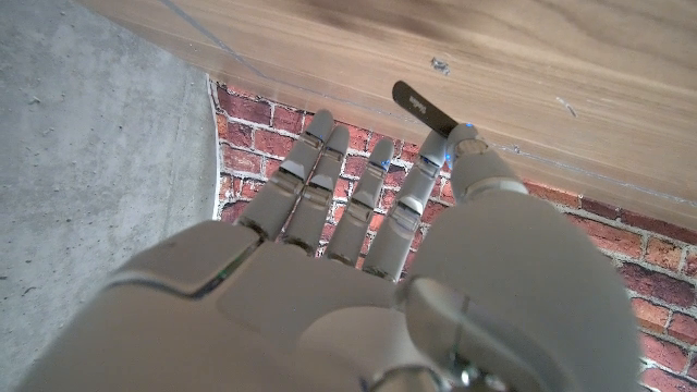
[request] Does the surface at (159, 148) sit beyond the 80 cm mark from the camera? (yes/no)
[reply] No
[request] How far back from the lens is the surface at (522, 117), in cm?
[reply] Approx. 23.3 cm
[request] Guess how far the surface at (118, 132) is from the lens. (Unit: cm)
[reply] Approx. 42.8 cm
